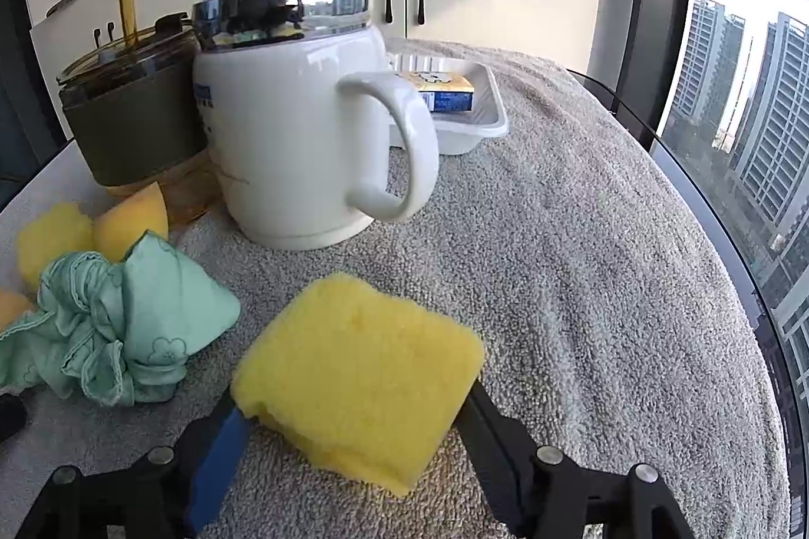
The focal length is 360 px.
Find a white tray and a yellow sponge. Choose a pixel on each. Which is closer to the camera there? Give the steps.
White tray: pixel (461, 131), depth ≈ 18.6 cm
Yellow sponge: pixel (366, 378), depth ≈ 9.9 cm
Comparison: 9.9 < 18.6
Closer to the camera: yellow sponge
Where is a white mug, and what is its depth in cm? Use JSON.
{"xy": [297, 88], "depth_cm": 11.1}
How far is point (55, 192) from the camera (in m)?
0.248
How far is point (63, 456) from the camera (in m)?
0.103
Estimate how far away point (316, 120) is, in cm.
12.1
